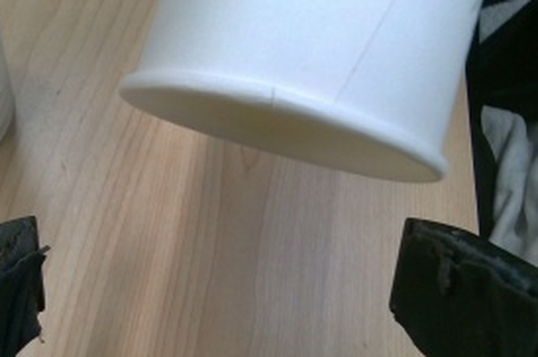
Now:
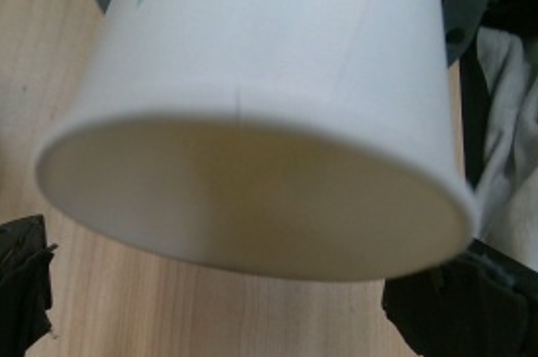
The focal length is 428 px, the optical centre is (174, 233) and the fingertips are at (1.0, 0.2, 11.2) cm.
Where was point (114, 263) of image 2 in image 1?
[124, 264]
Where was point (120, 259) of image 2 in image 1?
[130, 260]
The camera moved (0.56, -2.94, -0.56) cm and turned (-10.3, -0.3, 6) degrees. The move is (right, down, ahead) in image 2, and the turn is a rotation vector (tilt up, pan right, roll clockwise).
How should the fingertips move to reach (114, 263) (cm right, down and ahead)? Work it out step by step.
Same point in image 1: (124, 264)
Lens distortion: small
Corrected for the turn = (124, 264) rotated by (10.3, 0.3, -6) degrees = (126, 192)
Parallax in y = 192 - 263 = -71 px
Pixels from centre = 192 - 233 = -41 px
Depth = (focal length * move down - pixels from centre * move ahead) / parallax = (428 * (-2.94) - (-41) * (-0.56)) / (-71) = (-1258.32 - 22.96) / (-71) = -1281.28 / (-71) = 18.0 cm
Right of the camera = (x - centre x) * depth / focal length = (114 - 174) * 18.0 / 428 = -2.5 cm
Down from the camera = (y - centre y) * depth / focal length = (263 - 233) * 18.0 / 428 = 1.3 cm
From the fingertips = (right, down, depth) - fingertips = (-2.5, 1.3, 18.0) - (1.0, 0.2, 11.2) = (-3.5, 1.1, 6.8) cm
Would closing now pinch that exact spot? no
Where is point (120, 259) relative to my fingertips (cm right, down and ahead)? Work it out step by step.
Same point in image 1: (130, 260)
Lens distortion: small
Corrected for the turn = (130, 260) rotated by (10.3, 0.3, -6) degrees = (131, 187)
Parallax in y = 187 - 259 = -72 px
Pixels from centre = 187 - 233 = -46 px
Depth = (focal length * move down - pixels from centre * move ahead) / parallax = (428 * (-2.94) - (-46) * (-0.56)) / (-72) = (-1258.32 - 25.76) / (-72) = -1284.08 / (-72) = 17.8 cm
Right of the camera = (x - centre x) * depth / focal length = (120 - 174) * 17.8 / 428 = -2.2 cm
Down from the camera = (y - centre y) * depth / focal length = (259 - 233) * 17.8 / 428 = 1.1 cm
From the fingertips = (right, down, depth) - fingertips = (-2.2, 1.1, 17.8) - (1.0, 0.2, 11.2) = (-3.2, 0.9, 6.6) cm
Would closing now pinch that exact spot? no
